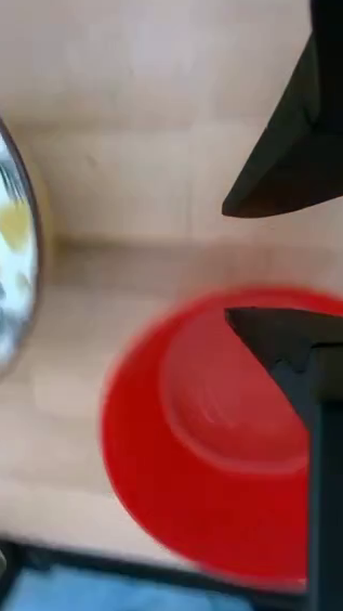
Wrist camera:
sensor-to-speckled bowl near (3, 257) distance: 152 mm
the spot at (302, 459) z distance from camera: 165 mm
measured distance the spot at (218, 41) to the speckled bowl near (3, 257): 121 mm
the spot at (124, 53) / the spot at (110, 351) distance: 126 mm
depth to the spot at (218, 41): 128 mm
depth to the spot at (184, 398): 169 mm
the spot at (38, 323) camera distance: 173 mm
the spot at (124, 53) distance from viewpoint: 134 mm
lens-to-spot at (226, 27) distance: 126 mm
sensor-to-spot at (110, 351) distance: 171 mm
